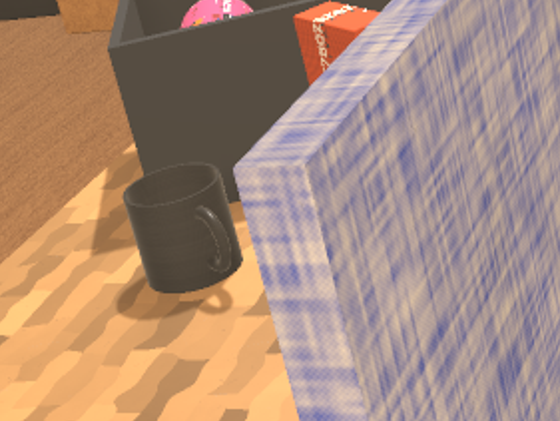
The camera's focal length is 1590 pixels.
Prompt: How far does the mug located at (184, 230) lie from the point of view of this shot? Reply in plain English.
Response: The depth is 1.29 meters.

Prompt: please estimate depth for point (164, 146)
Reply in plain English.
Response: Roughly 1.44 meters from the viewpoint.

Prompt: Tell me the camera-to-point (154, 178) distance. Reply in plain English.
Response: 1.36 meters or so.

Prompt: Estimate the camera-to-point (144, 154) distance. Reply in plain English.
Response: That's 1.45 meters.

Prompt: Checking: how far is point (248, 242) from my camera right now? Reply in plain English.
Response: Somewhere near 1.38 meters.

